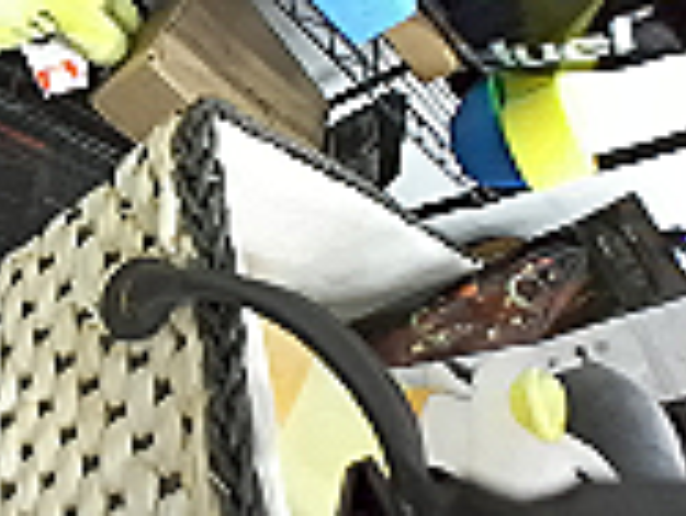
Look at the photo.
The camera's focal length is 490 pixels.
1. Which of the spot at column 178, row 85 and the spot at column 13, row 112 is at the greater distance from the camera?
the spot at column 13, row 112
2. Depth of the spot at column 227, row 46 from the viewer?
0.741 metres
3. Looking at this photo, would you say the spot at column 19, row 68 is nearer to the camera than the spot at column 90, row 35? (yes/no)
no
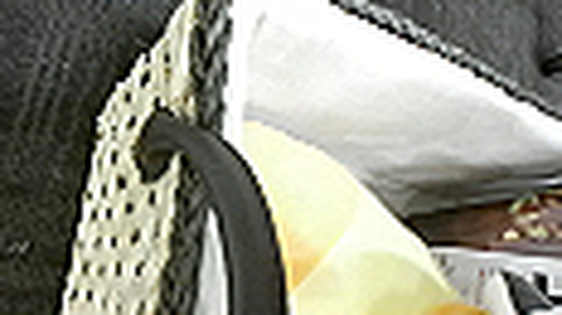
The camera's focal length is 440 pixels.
4. Which of the spot at column 283, row 75 and the basket @ column 128, row 259 is at the greater distance from the camera?
the spot at column 283, row 75
5. Depth of the spot at column 75, row 172 from the viewer?
0.280 metres
6. Looking at this photo, would you say the spot at column 327, row 65 is nearer to the camera than the spot at column 472, row 210? (yes/no)
yes
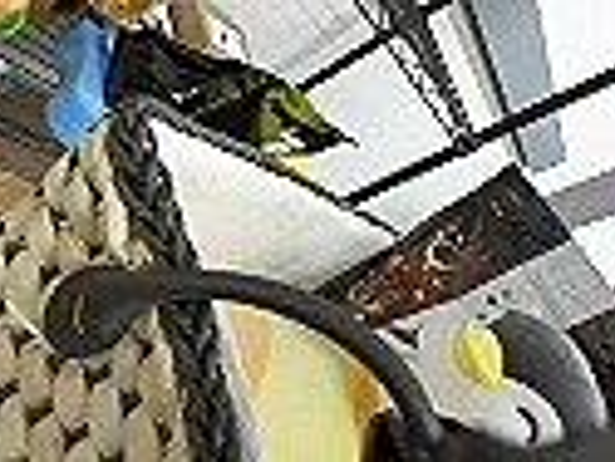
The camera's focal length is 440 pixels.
7. Depth of the spot at column 514, row 253 from the viewer?
0.369 metres
